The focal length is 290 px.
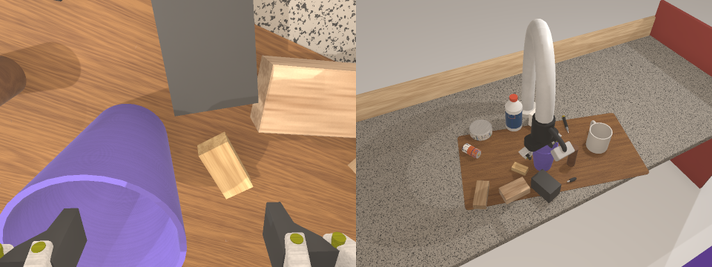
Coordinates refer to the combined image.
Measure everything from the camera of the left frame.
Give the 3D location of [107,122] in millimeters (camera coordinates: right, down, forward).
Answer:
(-45, -7, 188)

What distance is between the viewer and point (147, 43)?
0.21m

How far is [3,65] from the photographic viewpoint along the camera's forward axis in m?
0.20

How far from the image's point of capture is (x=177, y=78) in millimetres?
163

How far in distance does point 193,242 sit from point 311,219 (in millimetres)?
125

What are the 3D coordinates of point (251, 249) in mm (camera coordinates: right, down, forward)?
(80, 126, 307)

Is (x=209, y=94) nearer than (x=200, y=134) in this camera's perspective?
Yes

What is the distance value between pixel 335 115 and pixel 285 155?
0.06 meters

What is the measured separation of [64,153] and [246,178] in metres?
0.15

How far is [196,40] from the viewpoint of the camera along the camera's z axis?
15.4cm

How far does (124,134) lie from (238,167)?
0.359 feet

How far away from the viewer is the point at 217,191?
270 mm

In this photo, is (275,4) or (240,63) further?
(275,4)

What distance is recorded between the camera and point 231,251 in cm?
30.8

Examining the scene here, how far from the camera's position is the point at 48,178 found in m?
0.12

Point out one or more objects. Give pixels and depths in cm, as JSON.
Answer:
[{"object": "cup", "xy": [105, 207], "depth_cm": 21.4}, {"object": "block", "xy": [207, 53], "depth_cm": 15.7}]

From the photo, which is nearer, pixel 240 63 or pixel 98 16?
pixel 240 63

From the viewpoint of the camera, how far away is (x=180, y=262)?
147mm
